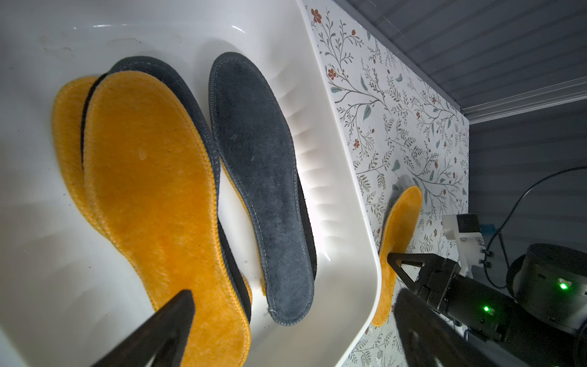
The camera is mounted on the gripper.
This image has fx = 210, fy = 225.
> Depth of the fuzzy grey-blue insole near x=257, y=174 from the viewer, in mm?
200 mm
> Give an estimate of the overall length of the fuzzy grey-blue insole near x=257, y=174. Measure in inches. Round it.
10 in
